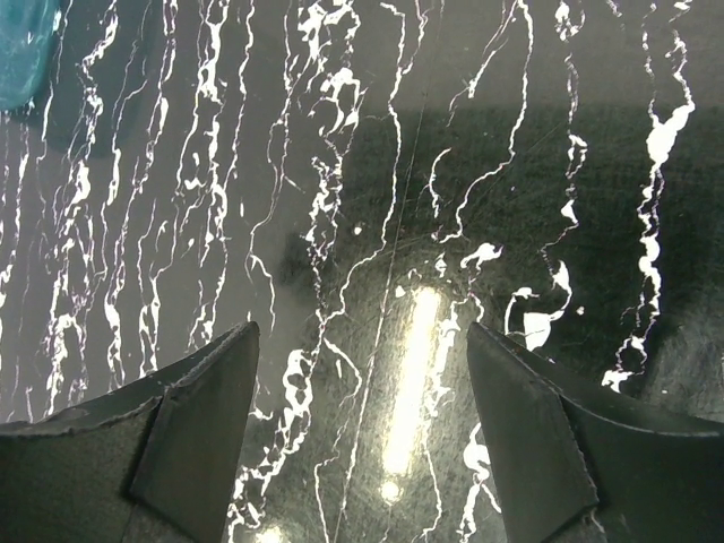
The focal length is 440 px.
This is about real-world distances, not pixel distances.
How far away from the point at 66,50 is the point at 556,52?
1.606 feet

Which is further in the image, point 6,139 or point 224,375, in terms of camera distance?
point 6,139

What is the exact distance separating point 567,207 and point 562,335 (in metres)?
0.065

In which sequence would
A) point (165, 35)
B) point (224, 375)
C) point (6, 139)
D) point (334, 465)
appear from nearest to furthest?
point (224, 375), point (334, 465), point (165, 35), point (6, 139)

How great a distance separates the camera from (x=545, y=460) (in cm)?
8.6

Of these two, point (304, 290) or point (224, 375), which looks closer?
point (224, 375)

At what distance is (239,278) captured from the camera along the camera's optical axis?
1.082ft

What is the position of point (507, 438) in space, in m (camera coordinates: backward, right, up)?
(-0.112, 0.036, -0.041)

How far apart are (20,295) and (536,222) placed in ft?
1.772

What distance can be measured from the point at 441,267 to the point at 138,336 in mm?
281

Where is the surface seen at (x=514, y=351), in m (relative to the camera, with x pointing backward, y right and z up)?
(-0.118, 0.039, -0.020)

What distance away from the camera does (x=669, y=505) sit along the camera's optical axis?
56mm

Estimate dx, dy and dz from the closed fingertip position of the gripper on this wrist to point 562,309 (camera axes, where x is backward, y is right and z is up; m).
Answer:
(-0.074, 0.101, 0.003)

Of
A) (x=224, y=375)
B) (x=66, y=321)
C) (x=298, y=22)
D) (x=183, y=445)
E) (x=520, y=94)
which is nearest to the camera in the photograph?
(x=183, y=445)

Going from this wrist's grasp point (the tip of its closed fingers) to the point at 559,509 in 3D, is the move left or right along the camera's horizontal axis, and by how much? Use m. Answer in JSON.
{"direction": "right", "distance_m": 0.037}

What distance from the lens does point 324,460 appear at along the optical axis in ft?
0.944

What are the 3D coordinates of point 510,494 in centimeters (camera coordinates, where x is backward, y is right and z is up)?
(-11.3, 3.7, -5.6)

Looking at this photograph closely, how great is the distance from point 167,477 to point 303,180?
0.805 ft

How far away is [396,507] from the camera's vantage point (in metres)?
0.262

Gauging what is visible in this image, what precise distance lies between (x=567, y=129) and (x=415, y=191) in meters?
0.087

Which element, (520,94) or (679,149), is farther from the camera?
(520,94)

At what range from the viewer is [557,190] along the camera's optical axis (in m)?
0.227

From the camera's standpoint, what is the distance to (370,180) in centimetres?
28.0

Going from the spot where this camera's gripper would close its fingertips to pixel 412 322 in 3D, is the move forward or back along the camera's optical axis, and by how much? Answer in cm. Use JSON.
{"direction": "forward", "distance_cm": 11.3}

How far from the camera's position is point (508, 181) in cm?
23.9

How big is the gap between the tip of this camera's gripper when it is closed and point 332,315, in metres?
0.142

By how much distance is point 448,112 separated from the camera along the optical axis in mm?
256
